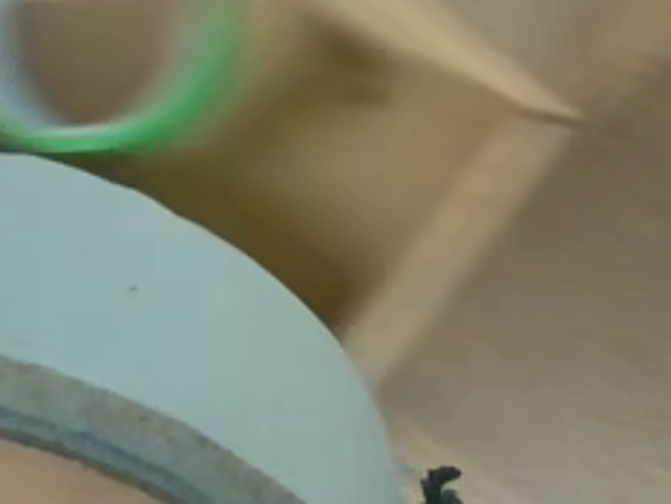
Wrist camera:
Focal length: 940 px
### Can you tell me which is farther away, the point at (240, 370) or the point at (289, 76)?
The point at (289, 76).

### distance from camera to the point at (289, 450), in centimeters?
Around 7 cm.

### How far does the camera sit from the point at (27, 36), in centimeters?
Around 33 cm.

### Tell me the distance from the viewpoint to the point at (47, 61). I need it in centimeters.
Around 34 cm.

### How far off is the point at (626, 125) from whoever took this picture, in centimeters?
Around 33 cm.

### Depth of the point at (666, 208) from the viewer, in centimeters?
Around 33 cm.

### How distant is the point at (289, 76) from the point at (47, 61), in centimeters?
Around 9 cm.

